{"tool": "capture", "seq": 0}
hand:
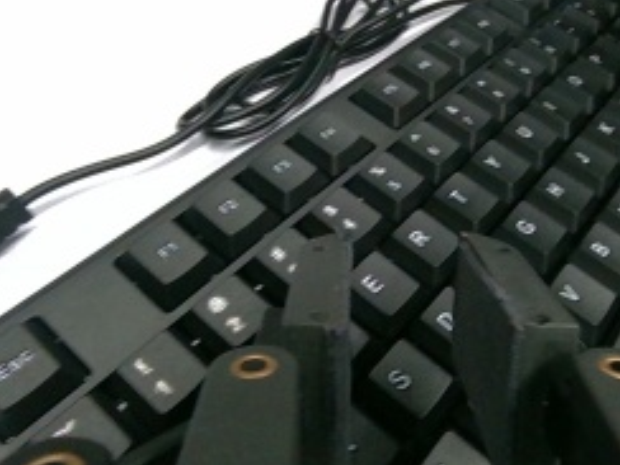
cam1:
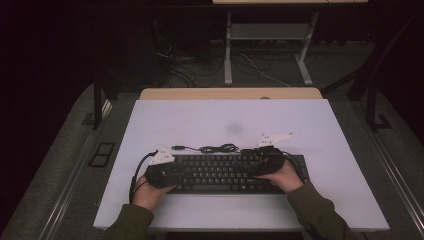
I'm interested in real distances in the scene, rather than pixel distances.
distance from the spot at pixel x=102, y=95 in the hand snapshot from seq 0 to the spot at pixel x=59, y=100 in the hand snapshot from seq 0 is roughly 14 mm
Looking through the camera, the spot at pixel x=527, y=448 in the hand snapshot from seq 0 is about 71 mm away.
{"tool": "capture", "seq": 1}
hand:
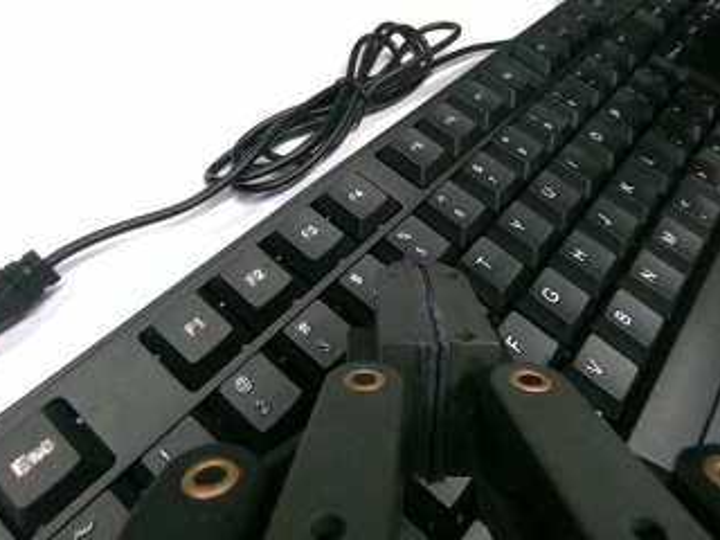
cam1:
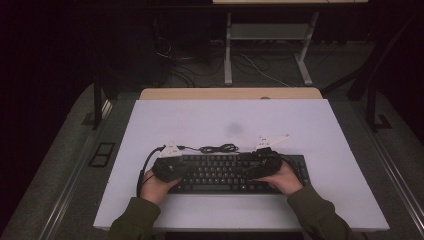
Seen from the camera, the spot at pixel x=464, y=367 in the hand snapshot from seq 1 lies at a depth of 78 mm.
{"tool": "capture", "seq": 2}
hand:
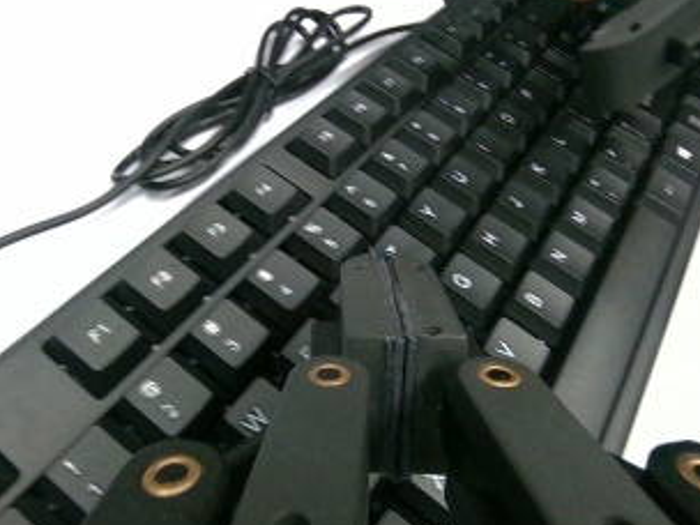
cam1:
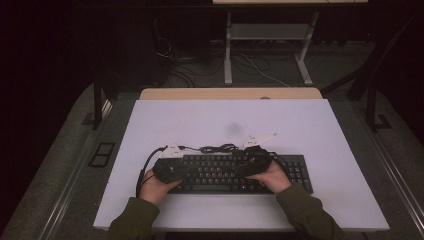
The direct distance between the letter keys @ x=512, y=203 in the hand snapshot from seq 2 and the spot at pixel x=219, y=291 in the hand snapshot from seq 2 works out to 91 mm.
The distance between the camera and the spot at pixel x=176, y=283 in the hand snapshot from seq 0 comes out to 125 mm.
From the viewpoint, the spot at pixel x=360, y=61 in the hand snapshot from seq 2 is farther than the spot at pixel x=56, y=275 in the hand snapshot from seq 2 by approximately 75 mm.
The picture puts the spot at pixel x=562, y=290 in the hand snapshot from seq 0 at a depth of 131 mm.
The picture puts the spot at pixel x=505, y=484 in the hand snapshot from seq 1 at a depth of 65 mm.
